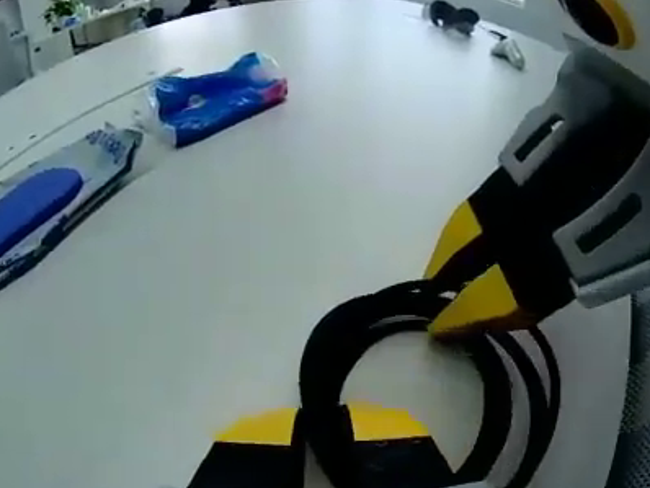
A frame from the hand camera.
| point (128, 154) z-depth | 22 cm |
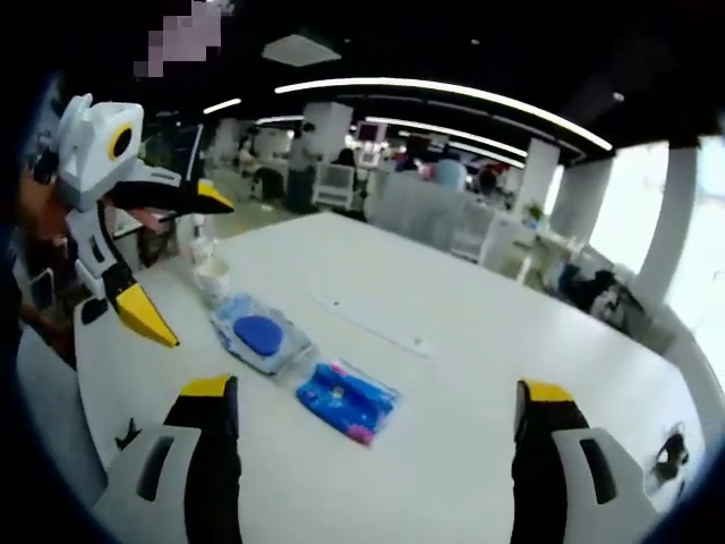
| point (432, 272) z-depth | 78 cm |
